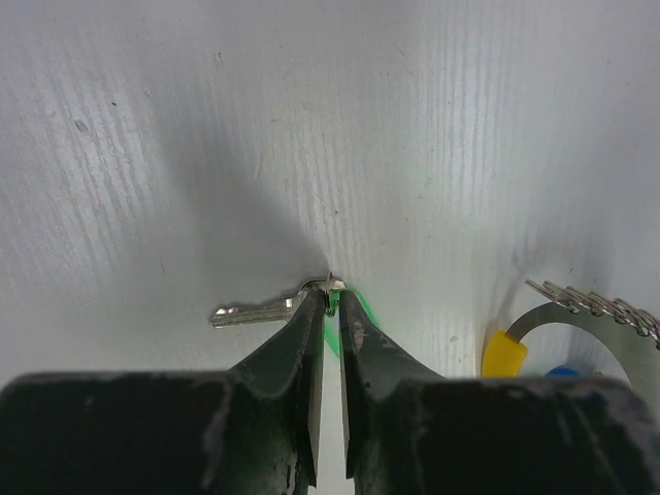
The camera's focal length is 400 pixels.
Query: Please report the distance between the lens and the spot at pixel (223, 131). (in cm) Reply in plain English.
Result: The spot at pixel (223, 131) is at a depth of 12.4 centimeters.
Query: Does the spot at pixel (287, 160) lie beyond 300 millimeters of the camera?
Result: no
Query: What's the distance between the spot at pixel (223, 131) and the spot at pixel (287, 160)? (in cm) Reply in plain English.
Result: The actual distance between the spot at pixel (223, 131) and the spot at pixel (287, 160) is close to 2.2 centimeters.
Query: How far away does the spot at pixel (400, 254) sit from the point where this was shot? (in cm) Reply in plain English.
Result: Along the camera's viewing axis, the spot at pixel (400, 254) is 16.2 centimeters out.
